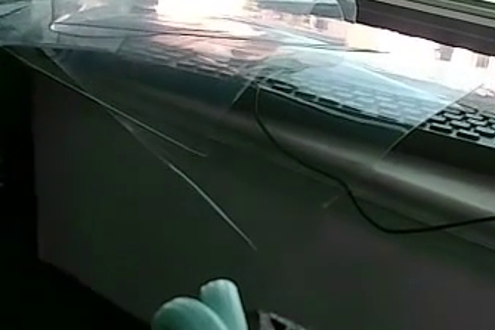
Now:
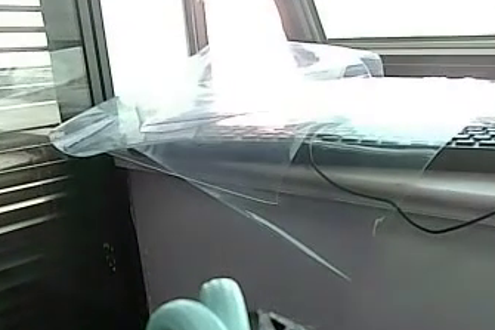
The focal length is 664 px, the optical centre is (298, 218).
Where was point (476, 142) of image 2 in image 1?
[454, 130]
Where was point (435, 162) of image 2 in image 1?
[402, 143]
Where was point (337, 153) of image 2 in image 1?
[288, 107]
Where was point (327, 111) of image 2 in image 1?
[284, 52]
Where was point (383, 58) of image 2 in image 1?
[357, 1]
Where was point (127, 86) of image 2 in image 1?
out of view
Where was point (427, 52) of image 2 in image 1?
[402, 4]
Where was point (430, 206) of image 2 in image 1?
[387, 197]
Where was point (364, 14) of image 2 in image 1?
out of view
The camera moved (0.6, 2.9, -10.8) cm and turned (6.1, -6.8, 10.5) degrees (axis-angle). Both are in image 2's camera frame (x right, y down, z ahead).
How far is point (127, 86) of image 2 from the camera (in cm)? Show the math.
Same point in image 1: out of view, so can't triangulate
Depth ≈ 93.4 cm
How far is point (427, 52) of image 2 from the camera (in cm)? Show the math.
Same point in image 1: (402, 4)
Lens distortion: small
With the camera's turn undone = (402, 4) rotated by (-6.1, 6.8, -10.5) degrees = (445, 53)
Disparity in x = 445 − 427 = 18 px
Pixels from centre = 445 − 298 = 147 px
Depth = (focal length × move right − pixels from centre × move ahead) / disparity = (664 × 0.6 − 147 × (-10.8)) / 18 = (398.4 − (-1587.6)) / 18 = 1986 / 18 = 110.3 cm
